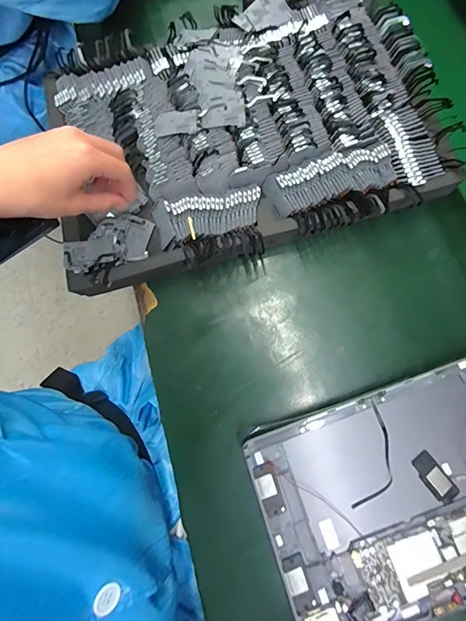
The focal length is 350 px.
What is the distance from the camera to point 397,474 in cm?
33.7

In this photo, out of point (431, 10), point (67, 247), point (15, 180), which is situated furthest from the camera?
point (431, 10)

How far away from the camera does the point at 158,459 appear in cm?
47.4

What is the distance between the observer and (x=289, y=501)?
0.345 m

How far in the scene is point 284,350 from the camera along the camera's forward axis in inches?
14.89

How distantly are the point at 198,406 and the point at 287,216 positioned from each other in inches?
8.48

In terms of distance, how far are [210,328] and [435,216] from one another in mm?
280

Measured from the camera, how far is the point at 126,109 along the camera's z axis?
15.09 inches

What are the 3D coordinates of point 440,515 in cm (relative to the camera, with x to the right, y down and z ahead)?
(17.8, 16.8, 33.1)

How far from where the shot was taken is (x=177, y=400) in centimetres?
38.7

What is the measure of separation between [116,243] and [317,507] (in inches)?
12.46

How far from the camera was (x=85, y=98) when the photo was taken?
1.281 feet

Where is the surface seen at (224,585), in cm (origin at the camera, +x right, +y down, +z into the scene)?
(-0.5, 23.6, 36.4)

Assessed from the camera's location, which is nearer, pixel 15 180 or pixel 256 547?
pixel 15 180

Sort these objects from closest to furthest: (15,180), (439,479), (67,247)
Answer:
(15,180), (439,479), (67,247)

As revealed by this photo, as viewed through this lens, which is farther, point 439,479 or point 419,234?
point 419,234

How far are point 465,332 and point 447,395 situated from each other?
0.246ft

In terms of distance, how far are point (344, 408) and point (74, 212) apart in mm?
299

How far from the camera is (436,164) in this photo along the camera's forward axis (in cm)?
33.8

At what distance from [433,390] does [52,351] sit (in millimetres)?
1066

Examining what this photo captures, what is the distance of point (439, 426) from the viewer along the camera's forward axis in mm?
339

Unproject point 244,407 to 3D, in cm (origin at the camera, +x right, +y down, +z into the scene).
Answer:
(1.3, 9.0, 37.7)

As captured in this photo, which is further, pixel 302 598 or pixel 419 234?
pixel 419 234
